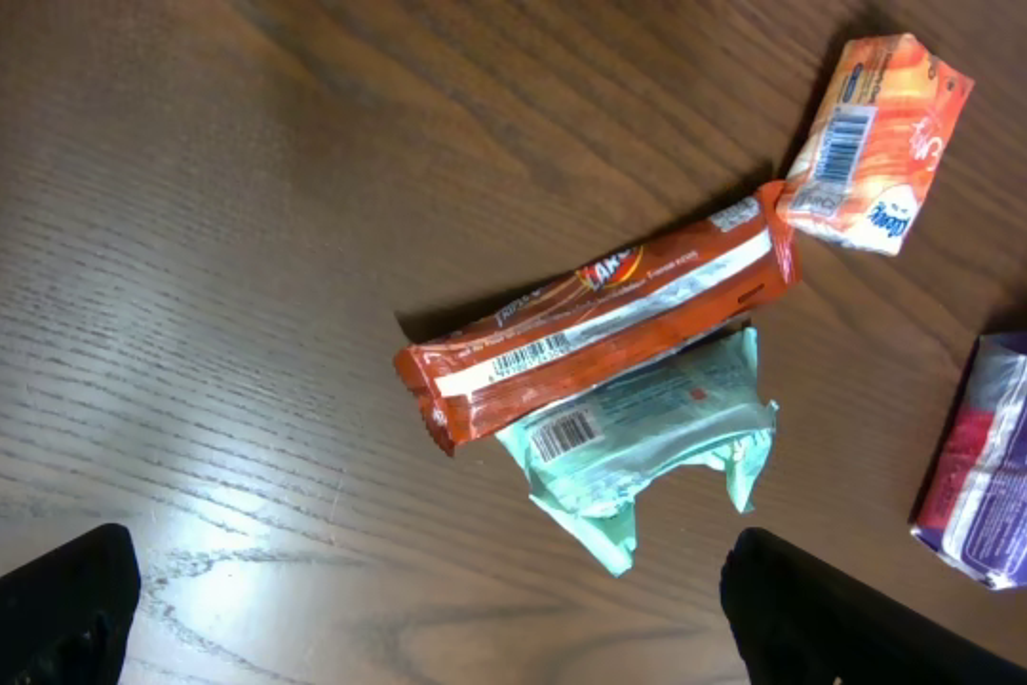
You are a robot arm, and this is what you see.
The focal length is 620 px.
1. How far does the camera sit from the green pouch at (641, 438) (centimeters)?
That's 24 cm.
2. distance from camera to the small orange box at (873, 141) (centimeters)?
It's roughly 23 cm from the lens.
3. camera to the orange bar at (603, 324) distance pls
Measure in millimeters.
241 mm.
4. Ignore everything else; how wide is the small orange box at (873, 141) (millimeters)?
48 mm, roughly.
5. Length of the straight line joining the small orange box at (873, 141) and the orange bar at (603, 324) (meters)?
~0.12 m
